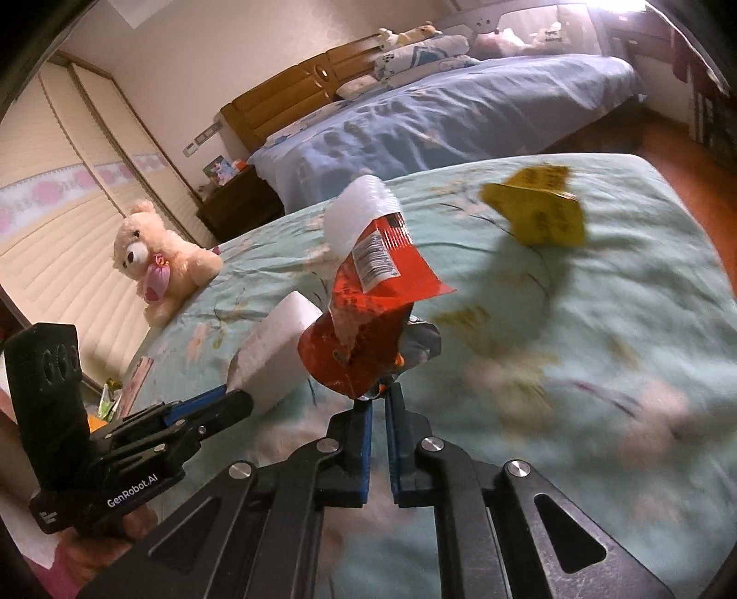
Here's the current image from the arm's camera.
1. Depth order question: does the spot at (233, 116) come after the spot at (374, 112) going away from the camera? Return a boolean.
True
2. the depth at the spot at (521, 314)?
Approx. 5.4 inches
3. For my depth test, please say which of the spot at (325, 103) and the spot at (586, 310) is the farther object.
The spot at (325, 103)
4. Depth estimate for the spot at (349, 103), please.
Approx. 63.1 inches
